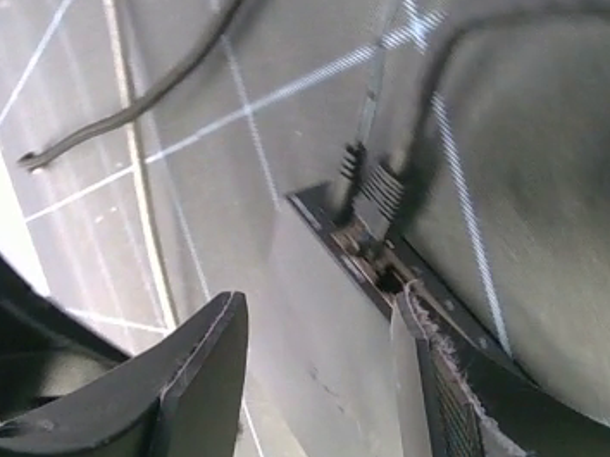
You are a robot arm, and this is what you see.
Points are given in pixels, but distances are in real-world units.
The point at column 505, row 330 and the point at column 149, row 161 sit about 0.253 meters from each other.
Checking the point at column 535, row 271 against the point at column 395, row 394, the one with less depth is the point at column 535, row 271.
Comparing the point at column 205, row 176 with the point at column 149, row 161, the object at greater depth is the point at column 149, row 161.
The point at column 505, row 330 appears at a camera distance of 0.181 meters.
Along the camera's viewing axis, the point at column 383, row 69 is 0.191 meters out.
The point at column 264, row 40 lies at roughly 0.239 meters from the camera.
